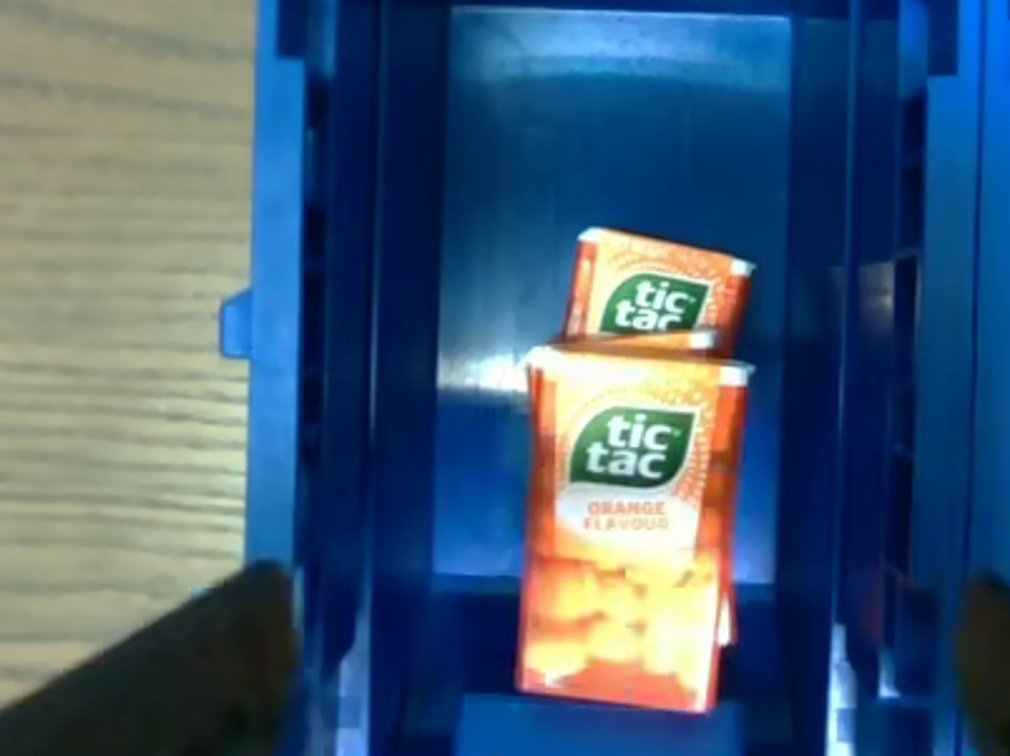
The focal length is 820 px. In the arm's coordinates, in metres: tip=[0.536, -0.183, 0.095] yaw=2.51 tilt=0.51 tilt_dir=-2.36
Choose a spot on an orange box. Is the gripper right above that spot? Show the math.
Orange box: pixel (634, 413)
Going straight down, the gripper lands at: (603, 526)
Gap right in the image ≈ 0.005 m
Gap up in the image ≈ 0.020 m
Image right, in the arm's axes = (cos(yaw), sin(yaw)) = (cos(2.51), sin(2.51)) = (-0.807, 0.590)
Image up, in the arm's axes = (-sin(yaw), cos(yaw)) = (-0.590, -0.807)
Move = gap right × image right + gap up × image up = 0.005 × (-0.807, 0.590) + 0.020 × (-0.590, -0.807) = (-0.016, -0.013) m
Target = tip + move = (0.536, -0.183) + (-0.016, -0.013) = (0.520, -0.196) m
Length of the move = √((-0.016)² + (-0.013)²) = 0.021 m
Lined up (within 0.02 m)? 0.021 ≥ 0.02, so no
